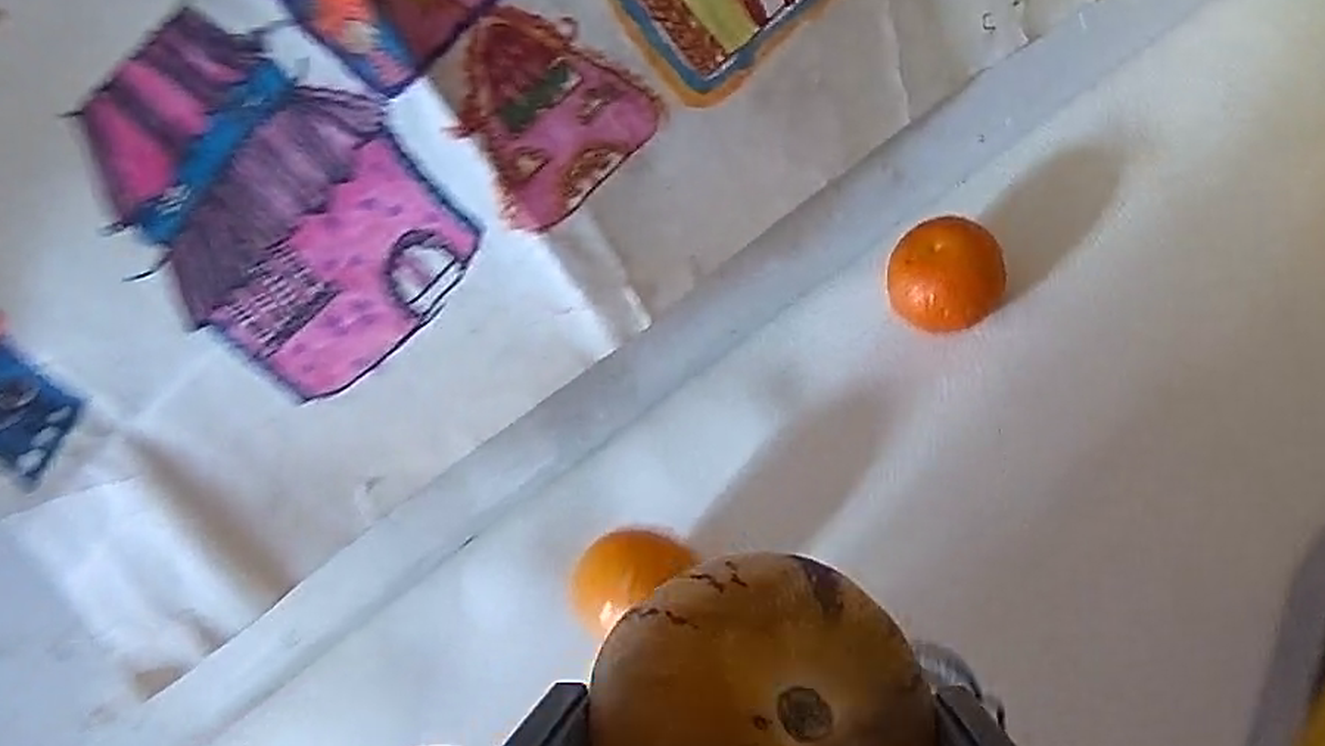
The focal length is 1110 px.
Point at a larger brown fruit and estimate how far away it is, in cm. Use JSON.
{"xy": [761, 699], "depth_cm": 12.7}
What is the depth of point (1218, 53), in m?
0.32
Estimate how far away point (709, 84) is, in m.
0.28
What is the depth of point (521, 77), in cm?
25.9
